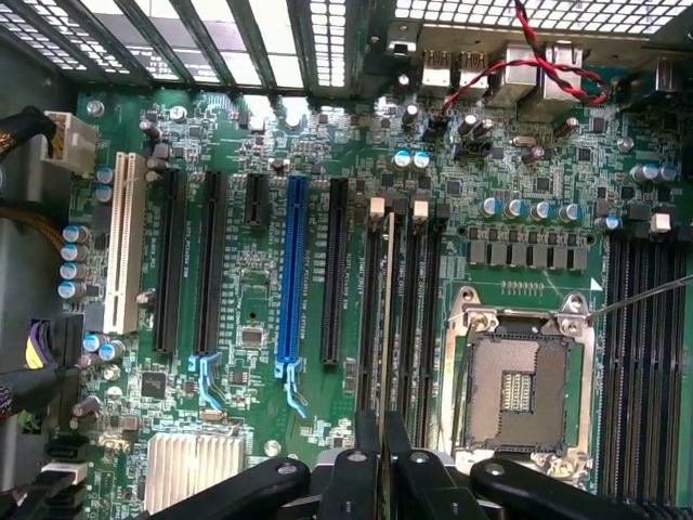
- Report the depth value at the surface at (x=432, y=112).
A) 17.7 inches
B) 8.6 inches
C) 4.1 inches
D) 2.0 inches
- B
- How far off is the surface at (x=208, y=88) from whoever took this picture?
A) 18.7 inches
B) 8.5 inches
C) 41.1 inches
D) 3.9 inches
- B
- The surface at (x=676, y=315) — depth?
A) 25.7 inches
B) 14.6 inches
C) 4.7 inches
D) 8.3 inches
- D
